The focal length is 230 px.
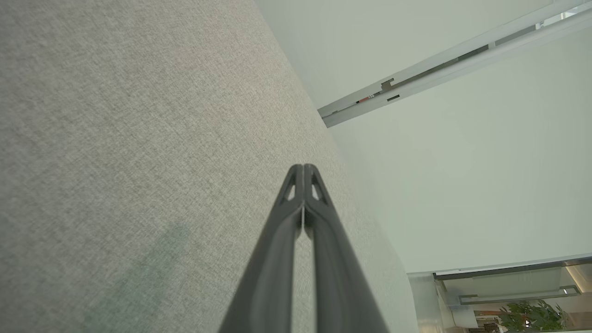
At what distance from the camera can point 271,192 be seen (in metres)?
0.222

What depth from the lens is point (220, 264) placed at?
0.156 meters

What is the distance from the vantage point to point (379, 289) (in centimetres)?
37.7

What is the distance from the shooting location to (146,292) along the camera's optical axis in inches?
4.62

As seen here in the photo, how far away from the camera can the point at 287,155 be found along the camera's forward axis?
266mm

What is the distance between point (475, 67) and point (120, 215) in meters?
0.761

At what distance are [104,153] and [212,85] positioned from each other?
0.106m

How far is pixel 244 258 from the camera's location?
0.173 meters

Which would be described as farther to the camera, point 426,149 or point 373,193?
point 373,193

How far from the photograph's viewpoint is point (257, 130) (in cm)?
23.3

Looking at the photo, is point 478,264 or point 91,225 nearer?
point 91,225

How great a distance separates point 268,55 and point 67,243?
0.943 feet

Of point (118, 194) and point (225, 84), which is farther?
point (225, 84)

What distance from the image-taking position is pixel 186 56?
0.605ft

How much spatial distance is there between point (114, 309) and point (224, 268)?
0.066 m

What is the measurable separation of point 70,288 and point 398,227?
104.9cm

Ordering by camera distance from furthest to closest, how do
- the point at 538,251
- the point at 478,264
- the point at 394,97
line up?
the point at 478,264 > the point at 538,251 > the point at 394,97

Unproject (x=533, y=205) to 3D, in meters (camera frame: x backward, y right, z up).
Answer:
(-0.751, 0.827, -0.170)

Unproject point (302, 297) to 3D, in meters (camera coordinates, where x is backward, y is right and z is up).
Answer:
(-0.213, 0.005, -0.135)

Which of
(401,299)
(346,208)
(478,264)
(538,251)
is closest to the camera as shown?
(346,208)

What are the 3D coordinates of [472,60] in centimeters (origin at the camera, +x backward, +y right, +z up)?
(-56.3, 44.8, 24.9)

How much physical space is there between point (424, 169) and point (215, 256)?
78.9cm

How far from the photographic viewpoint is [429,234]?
37.47 inches
